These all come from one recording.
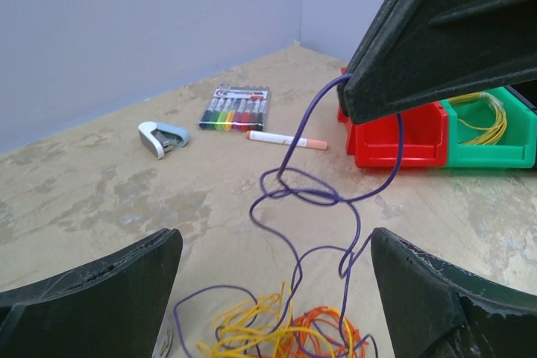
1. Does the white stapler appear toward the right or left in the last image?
Left
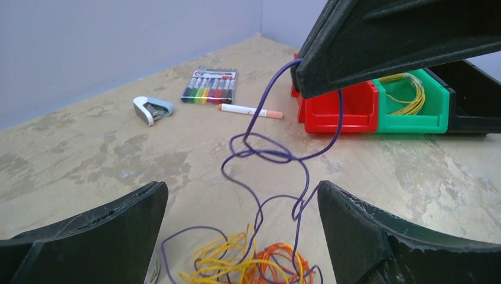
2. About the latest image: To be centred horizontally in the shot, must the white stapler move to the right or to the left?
Right
